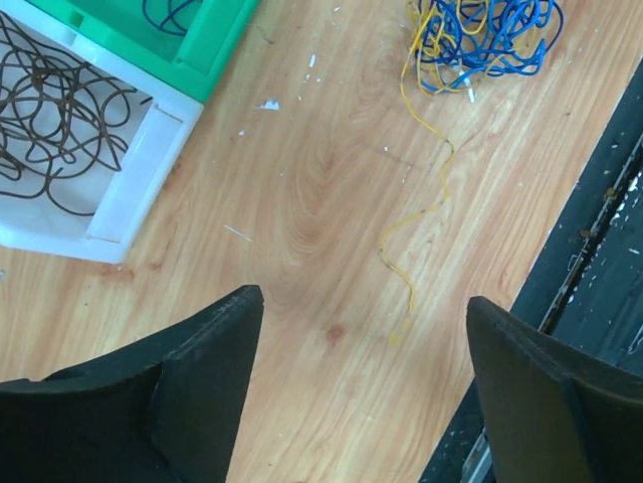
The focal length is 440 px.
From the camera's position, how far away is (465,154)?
306mm

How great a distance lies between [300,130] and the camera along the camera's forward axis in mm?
311

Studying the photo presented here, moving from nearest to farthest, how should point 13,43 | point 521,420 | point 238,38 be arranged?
point 521,420
point 238,38
point 13,43

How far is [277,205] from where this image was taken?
320 mm

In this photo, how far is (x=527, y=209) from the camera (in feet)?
1.013

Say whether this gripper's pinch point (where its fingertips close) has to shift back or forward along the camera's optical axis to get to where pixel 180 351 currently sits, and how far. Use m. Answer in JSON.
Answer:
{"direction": "back", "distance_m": 0.057}

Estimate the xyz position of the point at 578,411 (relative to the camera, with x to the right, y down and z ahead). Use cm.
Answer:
(4.2, 2.8, 6.6)

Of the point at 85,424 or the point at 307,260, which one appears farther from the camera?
the point at 307,260

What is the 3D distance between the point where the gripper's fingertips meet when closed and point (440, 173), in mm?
189

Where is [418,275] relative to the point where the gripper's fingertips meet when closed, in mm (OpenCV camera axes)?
(59, 5, 173)

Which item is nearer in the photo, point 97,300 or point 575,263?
point 575,263

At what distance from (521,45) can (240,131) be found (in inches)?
8.15

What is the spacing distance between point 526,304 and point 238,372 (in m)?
0.269

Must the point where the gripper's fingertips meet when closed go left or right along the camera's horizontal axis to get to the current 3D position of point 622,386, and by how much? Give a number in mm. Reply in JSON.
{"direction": "right", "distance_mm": 37}

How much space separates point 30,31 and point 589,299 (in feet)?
1.435

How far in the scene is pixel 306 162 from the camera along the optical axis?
314 millimetres

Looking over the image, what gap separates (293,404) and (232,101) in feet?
0.757

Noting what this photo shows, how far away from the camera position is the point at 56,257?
0.335 metres

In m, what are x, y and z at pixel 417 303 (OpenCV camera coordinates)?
(0.073, 0.047, 0.324)

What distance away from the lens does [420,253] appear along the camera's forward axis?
318 mm

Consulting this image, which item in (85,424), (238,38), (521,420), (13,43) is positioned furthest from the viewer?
(13,43)

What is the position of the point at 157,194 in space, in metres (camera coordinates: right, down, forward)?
(-0.116, -0.033, 0.323)

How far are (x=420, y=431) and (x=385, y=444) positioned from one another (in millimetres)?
30

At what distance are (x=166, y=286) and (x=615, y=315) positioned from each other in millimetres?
345

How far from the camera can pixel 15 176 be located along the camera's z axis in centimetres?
29.3

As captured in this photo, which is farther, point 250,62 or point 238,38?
point 250,62

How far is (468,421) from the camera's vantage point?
0.347 m
